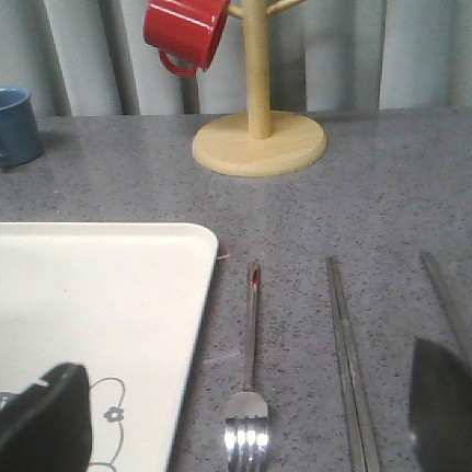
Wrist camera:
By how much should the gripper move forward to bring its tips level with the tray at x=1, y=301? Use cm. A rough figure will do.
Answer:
~27 centimeters
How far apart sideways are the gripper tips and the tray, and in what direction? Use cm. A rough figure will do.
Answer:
18 centimeters to the left
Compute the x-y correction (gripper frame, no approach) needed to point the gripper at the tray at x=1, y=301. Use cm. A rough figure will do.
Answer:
18 centimeters to the left, then 11 centimeters down
